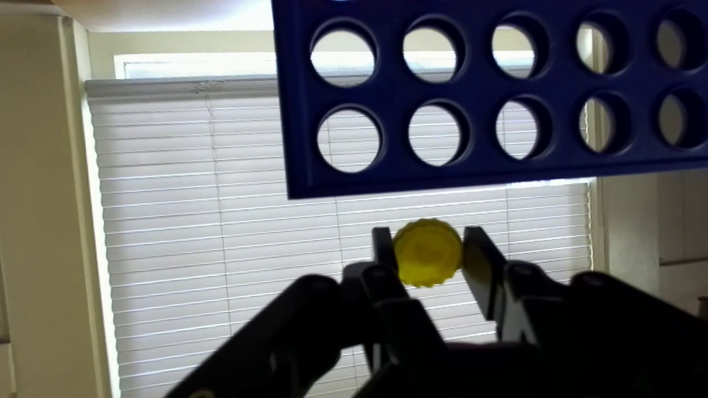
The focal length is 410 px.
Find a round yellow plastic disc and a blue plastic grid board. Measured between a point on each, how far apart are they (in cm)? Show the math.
Round yellow plastic disc: at (426, 241), depth ~ 16.9 cm
Blue plastic grid board: at (638, 82), depth ~ 16.4 cm
Gap in the image plane ~ 10.7 cm
Depth gap = 16.9 - 16.4 = 0.5 cm
Distance = sqrt(gap in the image plane**2 + depth gap**2) = sqrt(10.7**2 + 0.5**2) = 10.7 cm
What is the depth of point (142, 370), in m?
0.647
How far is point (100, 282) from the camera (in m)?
0.616
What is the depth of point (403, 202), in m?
0.715
